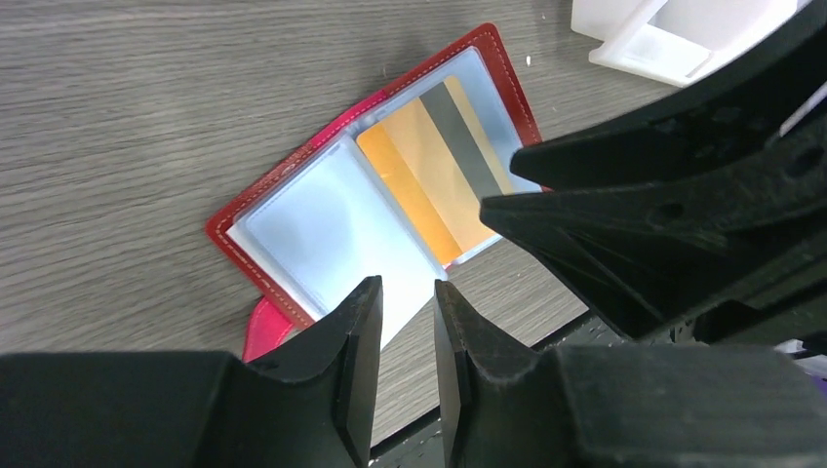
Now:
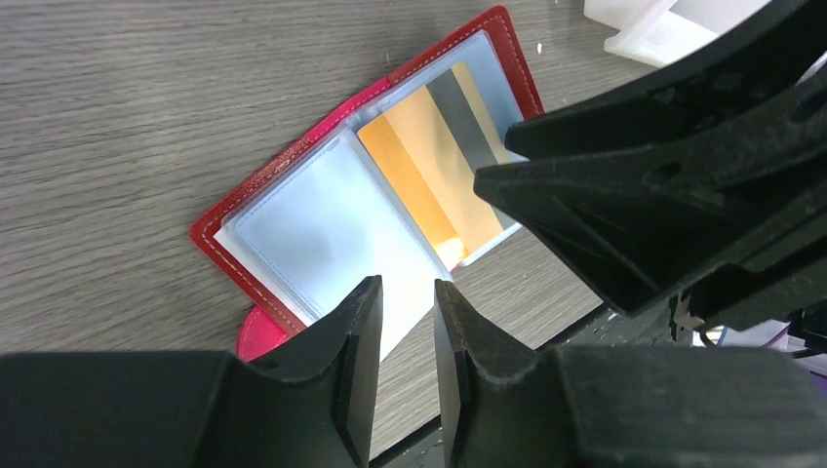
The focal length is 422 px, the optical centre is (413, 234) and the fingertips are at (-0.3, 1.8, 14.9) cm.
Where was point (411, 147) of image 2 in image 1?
[406, 154]
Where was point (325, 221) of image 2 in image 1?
[328, 221]
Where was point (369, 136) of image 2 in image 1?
[367, 143]
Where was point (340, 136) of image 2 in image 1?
[341, 143]
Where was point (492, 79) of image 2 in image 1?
[484, 91]
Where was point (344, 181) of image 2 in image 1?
[345, 184]
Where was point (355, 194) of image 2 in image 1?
[355, 196]
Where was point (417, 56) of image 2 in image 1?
[411, 70]
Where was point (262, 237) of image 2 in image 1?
[270, 234]
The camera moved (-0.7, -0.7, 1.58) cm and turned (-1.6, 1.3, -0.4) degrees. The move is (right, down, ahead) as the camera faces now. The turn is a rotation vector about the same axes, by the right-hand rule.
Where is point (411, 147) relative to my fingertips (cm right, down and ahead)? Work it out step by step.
Match in image 1: (406, 154)
Lens distortion: small
Without the rotation = (406, 154) rotated by (1.6, -1.3, 0.4) degrees = (397, 142)
Parallax in x = 397 - 411 = -14 px
Pixels from centre = 397 - 413 = -16 px
Depth = (focal length × move right - pixels from centre × move ahead) / parallax = (422 × (-0.7) - (-16) × 1.58) / (-14) = (-295.4 - (-25.28)) / (-14) = -270.12 / (-14) = 19.3 cm
Right of the camera = (x - centre x) × depth / focal length = (411 - 413) × 19.3 / 422 = -0.1 cm
Down from the camera = (y - centre y) × depth / focal length = (147 - 234) × 19.3 / 422 = -4.0 cm
Offset = (right, down, depth) - fingertips = (-0.1, -4.0, 19.3) - (-0.3, 1.8, 14.9) = (0.2, -5.8, 4.4) cm
Between the fingers? no
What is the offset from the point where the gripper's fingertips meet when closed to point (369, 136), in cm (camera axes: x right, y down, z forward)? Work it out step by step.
Match in image 1: (367, 143)
Lens distortion: small, but there's too little parallax to triangulate reliably
Depth by eye ≈ 17.5 cm
Right of the camera = (x - centre x) × depth / focal length = (369 - 413) × 17.5 / 422 = -1.8 cm
Down from the camera = (y - centre y) × depth / focal length = (136 - 234) × 17.5 / 422 = -4.1 cm
Offset = (right, down, depth) - fingertips = (-1.8, -4.1, 17.5) - (-0.3, 1.8, 14.9) = (-1.5, -5.9, 2.6) cm
Between the fingers? no
